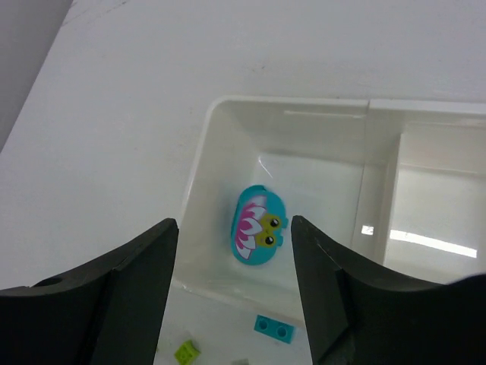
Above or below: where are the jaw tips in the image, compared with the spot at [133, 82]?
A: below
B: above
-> A
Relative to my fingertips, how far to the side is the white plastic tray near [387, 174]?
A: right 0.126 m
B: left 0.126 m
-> A
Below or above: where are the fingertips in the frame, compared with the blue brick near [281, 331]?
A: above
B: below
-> A
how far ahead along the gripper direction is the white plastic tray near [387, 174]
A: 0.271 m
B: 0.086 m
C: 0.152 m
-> B
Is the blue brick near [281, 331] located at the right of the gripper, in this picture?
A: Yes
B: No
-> A
